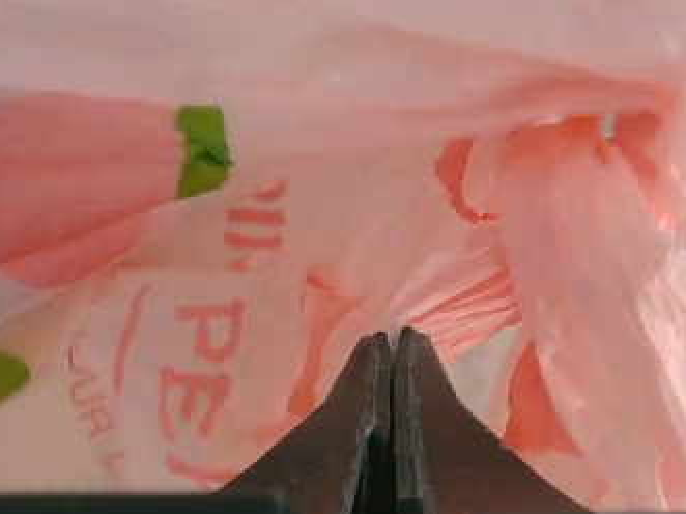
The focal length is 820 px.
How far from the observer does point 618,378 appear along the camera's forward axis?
0.145 metres

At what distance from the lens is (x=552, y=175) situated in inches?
6.24

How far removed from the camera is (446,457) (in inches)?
3.54

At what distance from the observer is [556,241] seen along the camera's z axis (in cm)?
15.5

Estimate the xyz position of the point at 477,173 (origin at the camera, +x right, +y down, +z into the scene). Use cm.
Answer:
(2.8, -1.7, 16.4)

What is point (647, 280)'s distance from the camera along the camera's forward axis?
149 mm

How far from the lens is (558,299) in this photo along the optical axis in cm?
15.3

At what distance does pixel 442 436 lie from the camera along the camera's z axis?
97mm

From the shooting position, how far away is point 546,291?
0.154 meters

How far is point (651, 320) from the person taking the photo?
0.147 meters
